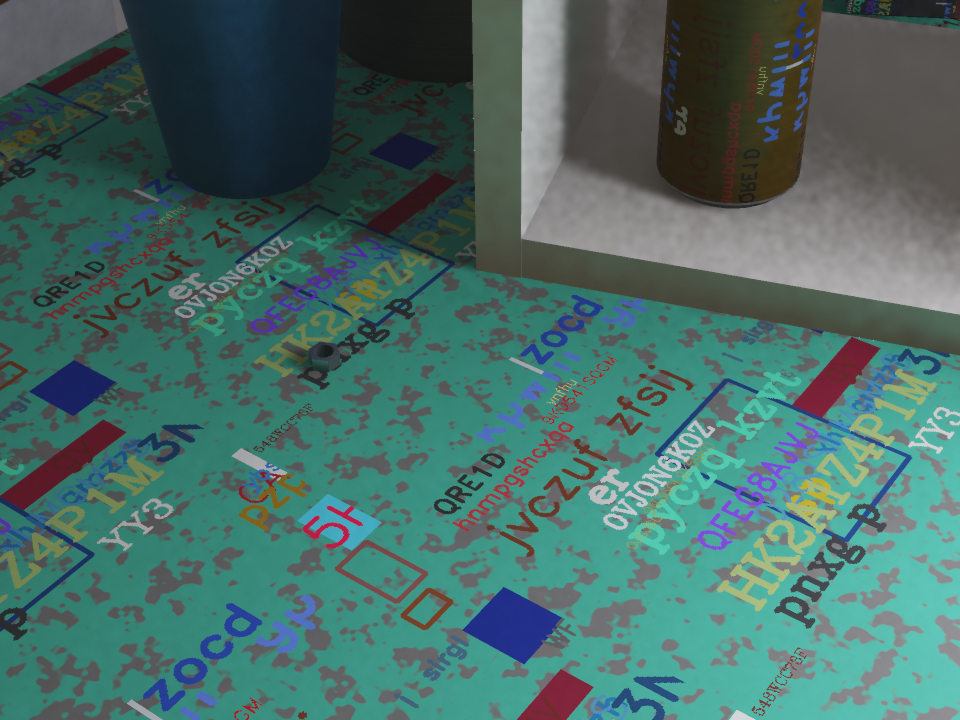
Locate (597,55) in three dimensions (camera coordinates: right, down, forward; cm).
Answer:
(4.7, -12.1, 64.7)

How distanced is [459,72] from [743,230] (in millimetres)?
171

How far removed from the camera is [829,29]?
69.6 centimetres

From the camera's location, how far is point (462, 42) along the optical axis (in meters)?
0.686

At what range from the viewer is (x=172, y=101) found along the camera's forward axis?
23.84 inches

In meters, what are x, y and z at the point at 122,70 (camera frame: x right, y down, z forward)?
(-0.155, -0.126, 0.710)

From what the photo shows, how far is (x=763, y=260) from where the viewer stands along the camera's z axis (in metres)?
0.568

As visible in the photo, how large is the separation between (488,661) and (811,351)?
0.174m

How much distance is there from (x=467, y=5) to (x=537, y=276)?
0.149 m

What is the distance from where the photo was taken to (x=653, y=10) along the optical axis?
2.333 feet

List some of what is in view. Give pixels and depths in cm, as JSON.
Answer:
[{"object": "nut", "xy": [327, 353], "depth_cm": 55.5}]

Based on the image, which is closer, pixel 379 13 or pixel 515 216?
pixel 515 216

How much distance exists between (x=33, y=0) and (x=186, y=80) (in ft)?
3.604

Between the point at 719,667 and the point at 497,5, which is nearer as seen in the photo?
the point at 719,667

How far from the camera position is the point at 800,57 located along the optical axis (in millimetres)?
556

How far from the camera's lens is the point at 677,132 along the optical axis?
1.906 ft

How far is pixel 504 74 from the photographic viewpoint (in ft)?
1.769

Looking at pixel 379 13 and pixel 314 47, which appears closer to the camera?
pixel 314 47
